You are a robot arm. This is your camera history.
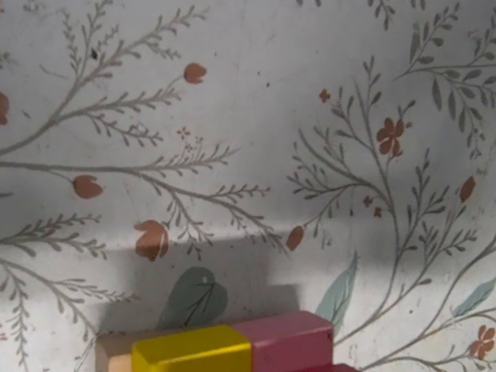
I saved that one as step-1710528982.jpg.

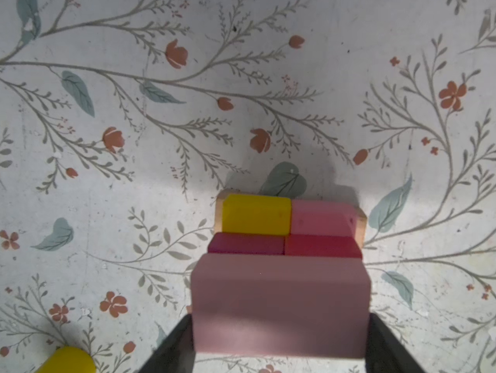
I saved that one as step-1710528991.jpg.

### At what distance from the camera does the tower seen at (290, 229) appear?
11.3 centimeters

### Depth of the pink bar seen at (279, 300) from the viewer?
8.7 centimeters

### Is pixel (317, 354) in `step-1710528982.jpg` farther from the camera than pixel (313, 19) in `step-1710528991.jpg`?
yes

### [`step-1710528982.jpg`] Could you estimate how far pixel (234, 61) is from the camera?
15.7 centimeters

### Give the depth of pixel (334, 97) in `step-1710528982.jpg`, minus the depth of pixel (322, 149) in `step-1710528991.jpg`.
4.6 centimeters

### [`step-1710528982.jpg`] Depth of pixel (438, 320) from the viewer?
21.5 centimeters

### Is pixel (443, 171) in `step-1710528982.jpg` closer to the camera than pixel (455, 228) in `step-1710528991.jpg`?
no

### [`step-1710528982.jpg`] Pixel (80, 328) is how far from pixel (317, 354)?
6.9 centimeters

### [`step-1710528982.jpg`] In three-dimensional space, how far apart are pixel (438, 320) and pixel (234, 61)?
13.5 centimeters

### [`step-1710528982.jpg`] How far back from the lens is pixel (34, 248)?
12.8 centimeters

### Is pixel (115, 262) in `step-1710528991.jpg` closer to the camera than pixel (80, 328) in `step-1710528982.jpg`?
no

